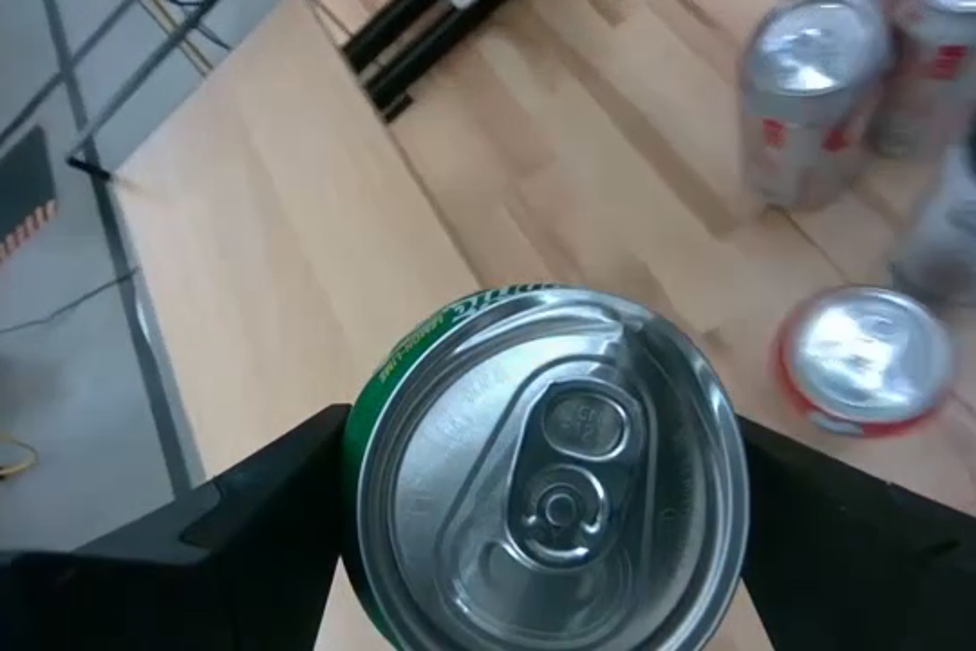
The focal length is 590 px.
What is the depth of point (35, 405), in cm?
206.0
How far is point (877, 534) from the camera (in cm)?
6.4
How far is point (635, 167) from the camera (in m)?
0.414
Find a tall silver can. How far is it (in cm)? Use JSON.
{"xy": [817, 60], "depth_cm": 25.8}
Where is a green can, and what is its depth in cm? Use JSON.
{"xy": [548, 462], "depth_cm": 7.8}
